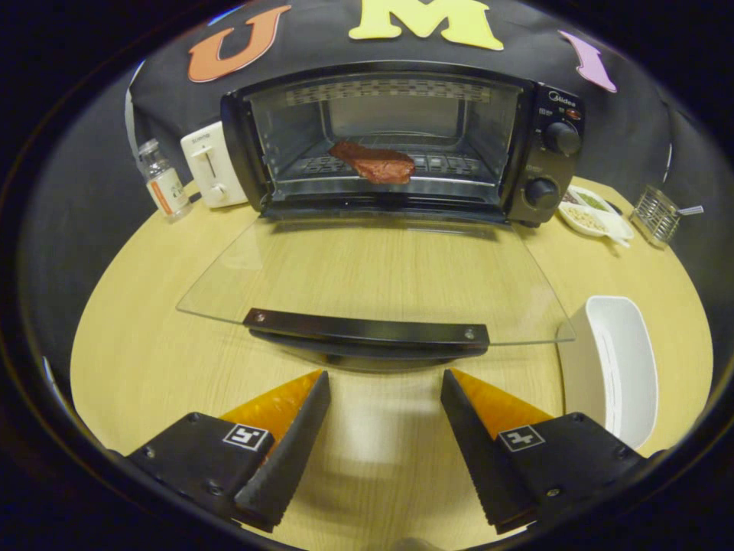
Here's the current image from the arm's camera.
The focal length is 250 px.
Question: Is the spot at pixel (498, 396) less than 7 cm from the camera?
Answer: Nope.

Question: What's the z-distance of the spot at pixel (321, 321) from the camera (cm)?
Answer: About 12.6 cm.

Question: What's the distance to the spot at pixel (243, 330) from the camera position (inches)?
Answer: About 7.2 in.

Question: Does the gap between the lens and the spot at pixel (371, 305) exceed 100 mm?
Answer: Yep.

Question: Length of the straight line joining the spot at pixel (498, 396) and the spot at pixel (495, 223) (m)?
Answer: About 0.196 m.

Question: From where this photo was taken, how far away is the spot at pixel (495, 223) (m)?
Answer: About 0.224 m.

